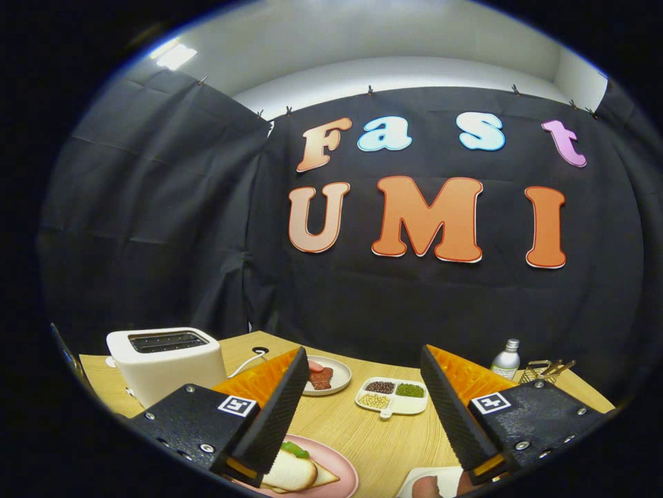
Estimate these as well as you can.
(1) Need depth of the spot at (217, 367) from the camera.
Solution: Around 298 mm.
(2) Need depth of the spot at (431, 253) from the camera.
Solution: Around 709 mm.
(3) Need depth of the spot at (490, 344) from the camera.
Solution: Around 546 mm.
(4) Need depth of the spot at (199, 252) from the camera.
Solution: Around 1001 mm.
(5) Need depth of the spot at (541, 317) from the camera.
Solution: Around 467 mm.
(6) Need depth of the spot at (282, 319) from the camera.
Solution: Around 1081 mm.
